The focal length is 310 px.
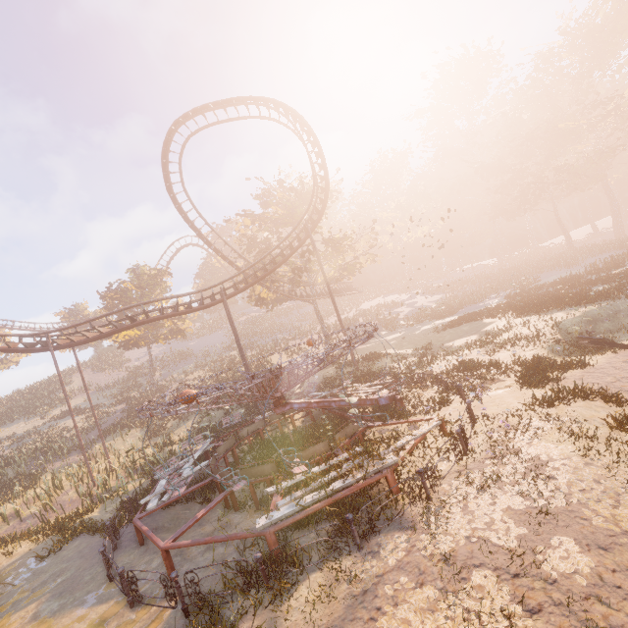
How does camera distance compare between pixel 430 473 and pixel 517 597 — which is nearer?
pixel 517 597

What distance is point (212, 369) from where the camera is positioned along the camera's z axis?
42844 millimetres

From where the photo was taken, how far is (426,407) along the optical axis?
11898mm

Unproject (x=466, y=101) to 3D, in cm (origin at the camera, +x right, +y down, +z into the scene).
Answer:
(2840, -3954, 5844)

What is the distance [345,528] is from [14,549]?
616 inches

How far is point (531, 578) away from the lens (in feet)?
15.7

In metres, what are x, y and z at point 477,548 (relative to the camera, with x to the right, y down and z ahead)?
(2.92, 4.19, 5.62)

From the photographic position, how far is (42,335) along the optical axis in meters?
20.5

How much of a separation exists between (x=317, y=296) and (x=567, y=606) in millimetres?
33152

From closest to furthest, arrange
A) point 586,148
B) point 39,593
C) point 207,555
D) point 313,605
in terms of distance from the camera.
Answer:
point 313,605 → point 207,555 → point 39,593 → point 586,148

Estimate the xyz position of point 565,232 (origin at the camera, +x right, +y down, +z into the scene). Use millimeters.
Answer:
(41155, -13398, 51344)

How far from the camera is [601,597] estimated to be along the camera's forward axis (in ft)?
13.5

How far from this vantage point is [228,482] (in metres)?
8.15

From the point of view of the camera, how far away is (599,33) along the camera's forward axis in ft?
150

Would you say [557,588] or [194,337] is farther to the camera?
[194,337]

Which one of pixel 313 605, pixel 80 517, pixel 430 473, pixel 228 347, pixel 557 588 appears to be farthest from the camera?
pixel 228 347

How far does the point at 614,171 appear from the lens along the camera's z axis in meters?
67.4

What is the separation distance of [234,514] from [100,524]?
23.5 ft

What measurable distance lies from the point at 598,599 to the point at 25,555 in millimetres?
18425

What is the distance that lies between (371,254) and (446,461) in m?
29.9

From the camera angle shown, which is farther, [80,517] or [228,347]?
[228,347]

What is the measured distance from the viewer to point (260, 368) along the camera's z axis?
37188mm

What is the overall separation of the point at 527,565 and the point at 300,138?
2717cm
